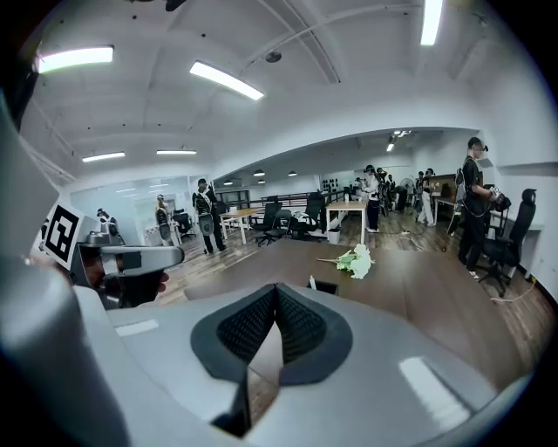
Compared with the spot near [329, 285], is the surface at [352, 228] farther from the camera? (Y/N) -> Y
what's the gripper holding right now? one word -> Nothing
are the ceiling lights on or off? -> On
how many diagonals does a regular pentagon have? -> Five
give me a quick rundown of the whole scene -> It's a fisheye view of a bright, open office or lab with white walls, wood-look flooring and strip lights. A dark brown table with a pale green and white flower on it sits in front of the gripper. Several people are standing around the room among desks and black office chairs.
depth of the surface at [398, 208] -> Roughly 3.98 m
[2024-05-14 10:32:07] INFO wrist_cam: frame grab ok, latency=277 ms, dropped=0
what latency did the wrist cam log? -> 277 ms
